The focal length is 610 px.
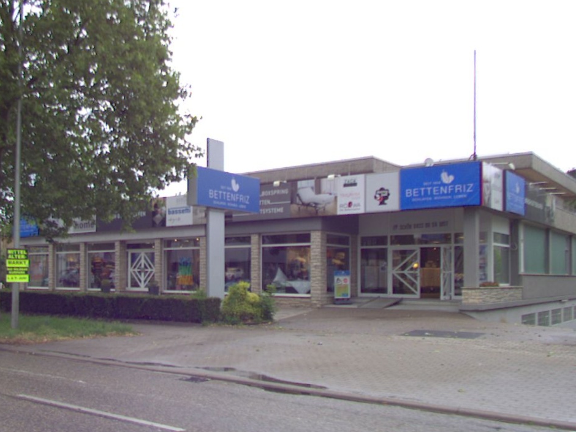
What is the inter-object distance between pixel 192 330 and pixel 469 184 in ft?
36.2

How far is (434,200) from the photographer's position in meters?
23.1

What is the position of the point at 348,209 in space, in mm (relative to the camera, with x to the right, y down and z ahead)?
(2257, -206, 24828)

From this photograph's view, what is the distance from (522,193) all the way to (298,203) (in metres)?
8.73

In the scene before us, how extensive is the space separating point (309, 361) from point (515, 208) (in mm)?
16064

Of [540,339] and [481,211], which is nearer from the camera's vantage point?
[540,339]

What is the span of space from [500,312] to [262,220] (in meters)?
9.85

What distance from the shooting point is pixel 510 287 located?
90.3 ft

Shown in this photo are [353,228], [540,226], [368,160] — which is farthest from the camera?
[368,160]

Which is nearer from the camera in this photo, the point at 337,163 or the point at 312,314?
the point at 312,314

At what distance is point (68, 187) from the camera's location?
17151 millimetres

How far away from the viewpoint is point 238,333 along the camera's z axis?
661 inches

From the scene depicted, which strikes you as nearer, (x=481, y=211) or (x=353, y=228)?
(x=481, y=211)

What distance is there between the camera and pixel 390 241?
2778cm

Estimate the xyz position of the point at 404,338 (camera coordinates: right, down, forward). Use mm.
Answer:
(2738, 2865, 15243)

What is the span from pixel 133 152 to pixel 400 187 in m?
10.3

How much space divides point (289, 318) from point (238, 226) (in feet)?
22.5

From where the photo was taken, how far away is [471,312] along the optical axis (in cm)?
2242

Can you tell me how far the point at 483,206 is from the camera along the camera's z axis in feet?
73.1

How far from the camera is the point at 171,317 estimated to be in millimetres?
18339

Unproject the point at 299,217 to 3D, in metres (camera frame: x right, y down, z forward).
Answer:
(0.42, 0.06, 25.95)

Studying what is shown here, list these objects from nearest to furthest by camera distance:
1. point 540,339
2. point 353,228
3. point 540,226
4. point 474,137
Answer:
point 540,339, point 474,137, point 353,228, point 540,226

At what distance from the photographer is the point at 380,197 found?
79.3 ft
